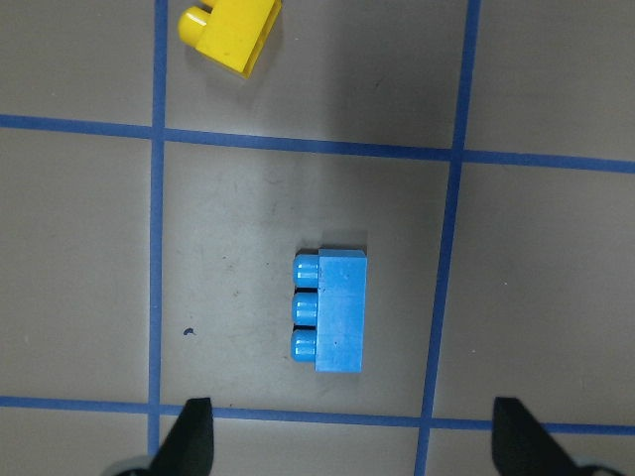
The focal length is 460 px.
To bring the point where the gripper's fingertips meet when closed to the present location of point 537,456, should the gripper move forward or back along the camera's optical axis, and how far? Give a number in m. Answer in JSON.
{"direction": "back", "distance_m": 0.046}

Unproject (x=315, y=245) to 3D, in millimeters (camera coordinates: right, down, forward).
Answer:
(-4, 5, 383)

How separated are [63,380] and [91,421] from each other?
45 mm

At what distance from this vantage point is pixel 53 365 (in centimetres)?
39.4

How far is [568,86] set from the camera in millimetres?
367

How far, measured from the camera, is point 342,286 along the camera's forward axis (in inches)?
14.07

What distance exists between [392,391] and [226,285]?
174mm

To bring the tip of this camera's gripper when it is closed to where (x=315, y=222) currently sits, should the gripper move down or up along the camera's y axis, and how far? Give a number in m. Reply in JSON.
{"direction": "up", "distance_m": 0.072}

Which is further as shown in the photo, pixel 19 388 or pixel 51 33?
pixel 19 388

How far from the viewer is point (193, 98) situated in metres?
0.359

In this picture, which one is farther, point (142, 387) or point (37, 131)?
point (142, 387)

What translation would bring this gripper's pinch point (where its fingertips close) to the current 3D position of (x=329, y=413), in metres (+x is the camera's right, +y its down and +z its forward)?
(-0.004, 0.097, 0.250)

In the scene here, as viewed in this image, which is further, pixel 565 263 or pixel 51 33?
pixel 565 263

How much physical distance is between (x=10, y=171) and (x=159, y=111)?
0.129 metres

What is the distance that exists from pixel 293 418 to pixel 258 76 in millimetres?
292

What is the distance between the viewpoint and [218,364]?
39.9cm

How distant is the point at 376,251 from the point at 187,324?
17.2 cm

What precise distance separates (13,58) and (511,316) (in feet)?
1.488

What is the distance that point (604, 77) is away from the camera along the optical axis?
366mm

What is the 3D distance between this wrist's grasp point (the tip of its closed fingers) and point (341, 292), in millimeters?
199

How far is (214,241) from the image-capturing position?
1.245ft

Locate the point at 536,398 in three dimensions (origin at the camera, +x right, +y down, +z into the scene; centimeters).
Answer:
(19.5, 14.3, 41.4)

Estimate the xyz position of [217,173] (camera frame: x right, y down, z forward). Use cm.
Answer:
(-8.2, -5.4, 37.0)

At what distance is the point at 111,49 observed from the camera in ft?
1.151

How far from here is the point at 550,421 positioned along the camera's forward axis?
419 millimetres
